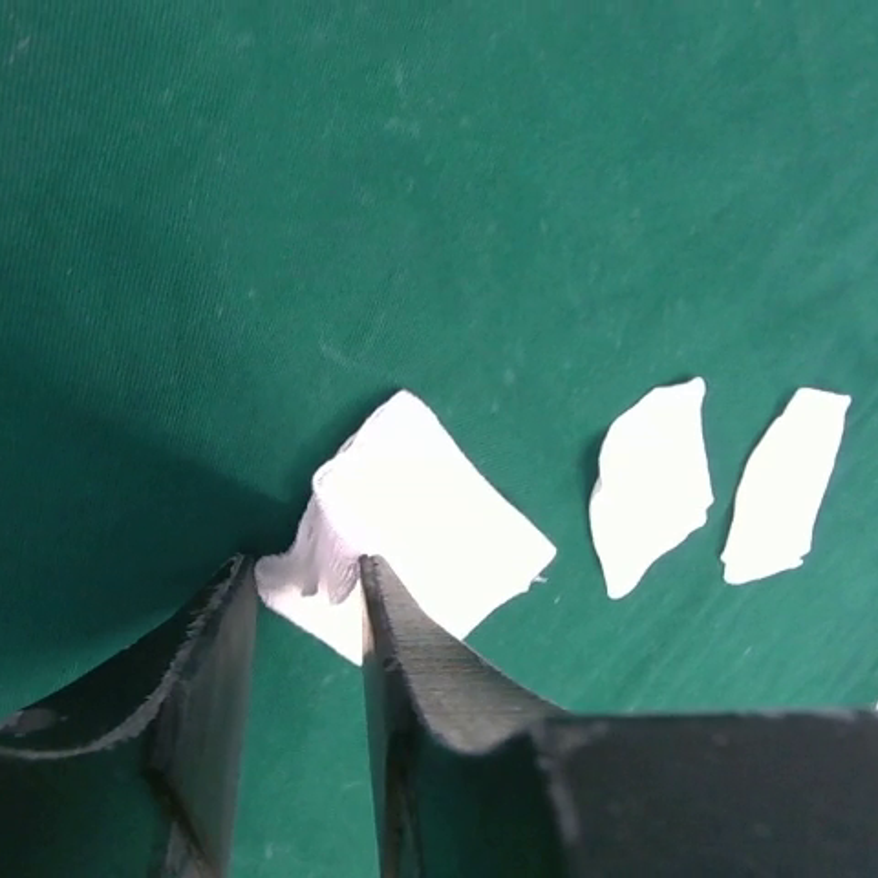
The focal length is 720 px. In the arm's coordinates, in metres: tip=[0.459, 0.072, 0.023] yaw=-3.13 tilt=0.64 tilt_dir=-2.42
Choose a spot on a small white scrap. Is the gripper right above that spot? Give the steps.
Small white scrap: pixel (789, 465)
Spot straight below the gripper: (297, 549)
Error right in the image ~ 0.199 m
Error up in the image ~ -0.028 m (measured parallel to the ground, though from here the point appears above the landing spot)
Image right, in the arm's axes = (cos(yaw), sin(yaw)) = (cos(-3.13), sin(-3.13)) = (-1.000, -0.012)
Image up, in the arm's axes = (-sin(yaw), cos(yaw)) = (0.012, -1.000)
Move = error right * image right + error up * image up = 0.199 * (-1.000, -0.012) + (-0.028) * (0.012, -1.000) = (-0.199, 0.026) m
Goal = tip + move = (0.459, 0.072) + (-0.199, 0.026) = (0.260, 0.098) m
Length of the move = sqrt((-0.199)**2 + 0.026**2) = 0.201 m
Lined up (within 0.02 m)? 0.201 >= 0.02, so no
